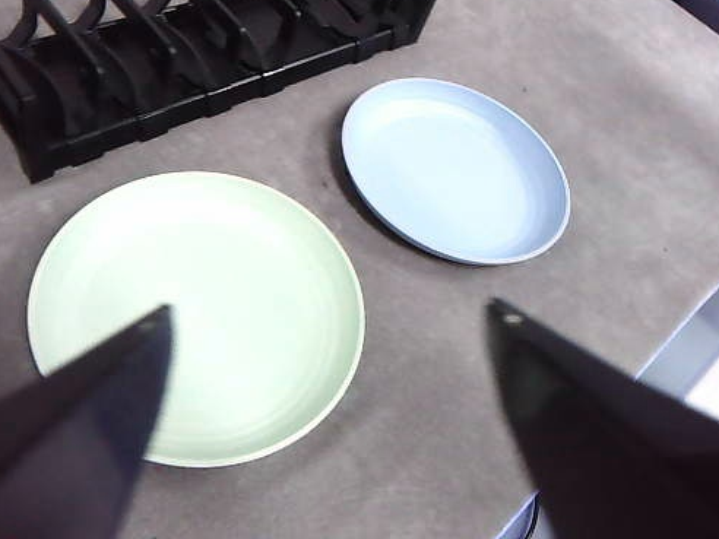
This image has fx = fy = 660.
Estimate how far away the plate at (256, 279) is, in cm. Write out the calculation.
Actual size: about 19.8 cm
Opposite edges: (78, 212), (324, 414)
Size in pixels = sqrt((324 - 78)^2 + (414 - 212)^2) = 318 px
Depth = focal length * actual size / size in pixels = 660 * 19.8 / 318 = 41.1 cm
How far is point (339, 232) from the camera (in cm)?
49.8
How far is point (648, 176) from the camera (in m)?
0.64
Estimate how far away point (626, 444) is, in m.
0.08
